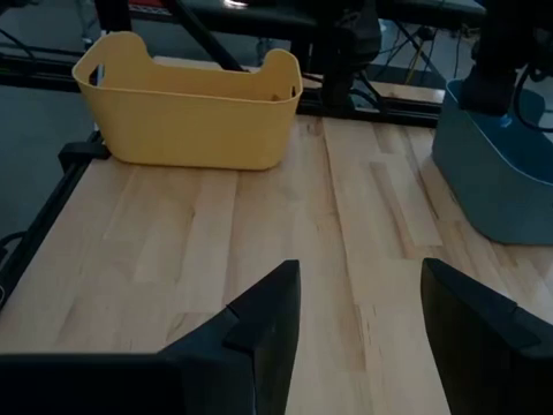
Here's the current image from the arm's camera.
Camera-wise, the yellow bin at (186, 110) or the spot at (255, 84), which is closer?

yellow bin at (186, 110)

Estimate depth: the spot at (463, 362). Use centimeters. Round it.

7

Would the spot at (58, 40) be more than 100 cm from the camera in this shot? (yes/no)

Yes.

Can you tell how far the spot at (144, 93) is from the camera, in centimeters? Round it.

45

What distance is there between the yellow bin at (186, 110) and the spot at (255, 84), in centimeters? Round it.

19

